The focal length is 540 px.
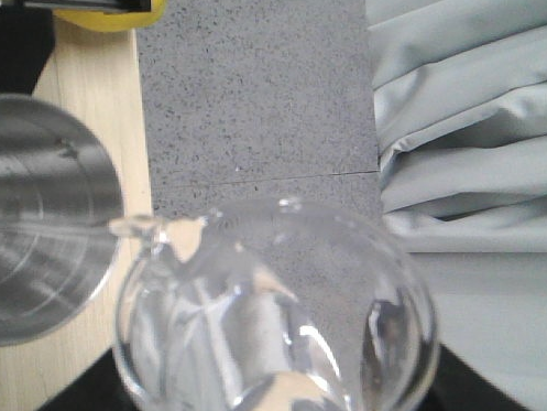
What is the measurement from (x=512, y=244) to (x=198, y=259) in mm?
431

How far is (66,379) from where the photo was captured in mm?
240

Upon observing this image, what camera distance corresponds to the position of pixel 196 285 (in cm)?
11.2

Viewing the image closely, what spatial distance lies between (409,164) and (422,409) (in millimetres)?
477

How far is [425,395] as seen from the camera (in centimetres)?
8.2

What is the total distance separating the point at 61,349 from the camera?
9.40 inches

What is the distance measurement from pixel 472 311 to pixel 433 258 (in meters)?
0.063

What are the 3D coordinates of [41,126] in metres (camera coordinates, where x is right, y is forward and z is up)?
(-0.047, 0.110, 0.016)

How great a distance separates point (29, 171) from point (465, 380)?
0.320 feet

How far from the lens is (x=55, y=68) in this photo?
245 mm

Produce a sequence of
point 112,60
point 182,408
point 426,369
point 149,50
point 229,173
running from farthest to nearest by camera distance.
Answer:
1. point 229,173
2. point 149,50
3. point 112,60
4. point 182,408
5. point 426,369

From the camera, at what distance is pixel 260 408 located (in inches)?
4.83

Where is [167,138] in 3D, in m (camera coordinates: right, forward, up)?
(-0.063, 0.320, 0.040)

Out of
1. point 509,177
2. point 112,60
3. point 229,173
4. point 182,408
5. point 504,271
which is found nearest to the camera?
point 182,408

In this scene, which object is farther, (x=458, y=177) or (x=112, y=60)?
(x=458, y=177)

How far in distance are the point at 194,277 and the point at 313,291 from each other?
0.026 m

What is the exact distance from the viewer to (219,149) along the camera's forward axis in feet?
1.170

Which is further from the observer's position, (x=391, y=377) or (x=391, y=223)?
(x=391, y=223)

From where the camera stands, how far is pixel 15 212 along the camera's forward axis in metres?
0.127

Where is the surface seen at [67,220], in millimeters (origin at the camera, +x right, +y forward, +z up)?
(-46, 122, -3)

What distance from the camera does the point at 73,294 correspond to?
0.122m

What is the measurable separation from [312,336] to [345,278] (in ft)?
0.054

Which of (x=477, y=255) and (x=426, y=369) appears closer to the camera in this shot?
(x=426, y=369)
